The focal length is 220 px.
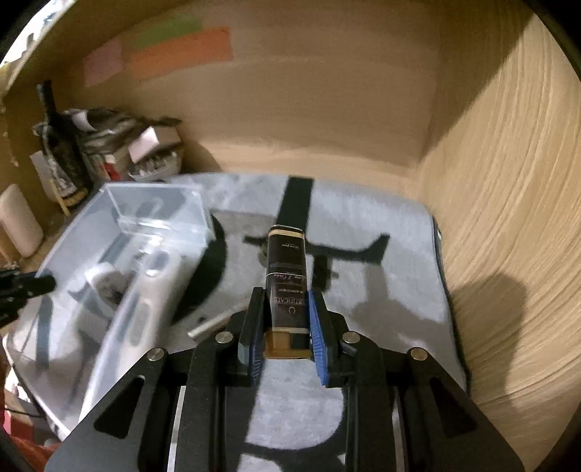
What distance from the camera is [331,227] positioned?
276 mm

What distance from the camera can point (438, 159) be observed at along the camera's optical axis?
0.795ft

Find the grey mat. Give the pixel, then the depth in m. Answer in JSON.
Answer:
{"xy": [381, 309], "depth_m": 0.197}

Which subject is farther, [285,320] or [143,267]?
[143,267]

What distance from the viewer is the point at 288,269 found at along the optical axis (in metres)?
0.12

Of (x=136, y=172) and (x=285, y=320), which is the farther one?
(x=136, y=172)

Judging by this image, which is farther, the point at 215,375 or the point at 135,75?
the point at 135,75

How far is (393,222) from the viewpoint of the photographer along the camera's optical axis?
0.27 m

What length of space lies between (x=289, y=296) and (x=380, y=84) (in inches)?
12.43

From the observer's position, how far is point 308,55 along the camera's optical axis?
23.5cm

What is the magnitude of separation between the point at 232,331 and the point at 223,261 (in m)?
0.16

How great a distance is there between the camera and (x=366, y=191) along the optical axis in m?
0.30

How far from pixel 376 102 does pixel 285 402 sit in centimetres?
37.7

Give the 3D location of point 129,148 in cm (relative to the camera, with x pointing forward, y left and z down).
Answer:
(30.2, 27.6, -16.4)

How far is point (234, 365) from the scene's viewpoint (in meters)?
0.07

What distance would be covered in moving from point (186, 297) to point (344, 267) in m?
0.17

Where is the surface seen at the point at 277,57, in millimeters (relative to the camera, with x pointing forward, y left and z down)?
(244, 10, -265)

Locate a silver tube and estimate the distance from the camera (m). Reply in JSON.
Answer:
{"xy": [209, 325], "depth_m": 0.181}

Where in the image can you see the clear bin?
(109,327)

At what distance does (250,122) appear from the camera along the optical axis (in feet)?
1.07
